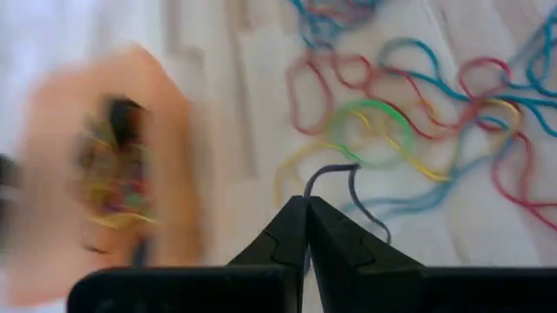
Operator: Give me the depth of the point at (528, 236). Use mm.
Robot: About 184 mm from the camera.
Operator: Tell me if the point at (521, 42) is nearer to the camera than 500 mm.
Robot: Yep
Operator: What's the range from the camera to the point at (427, 137) in mm?
Robot: Estimated at 216 mm.
Operator: Estimate the real-world distance between the point at (528, 236) and the point at (521, 42). Use mm.
Robot: Around 149 mm.
Operator: Need to know the nearer one: the point at (363, 97) or the point at (294, 23).
Robot: The closer one is the point at (363, 97).
Operator: Along the viewing direction, how far away is the point at (512, 172) in mm?
Robot: Looks like 196 mm.
Operator: Roughly how far is the point at (363, 97) from the point at (512, 172) in the actual scene in mm?
Robot: I get 119 mm.
Operator: Looking at this photo, what's the depth of the point at (397, 122) in mm?
Robot: Close to 225 mm.
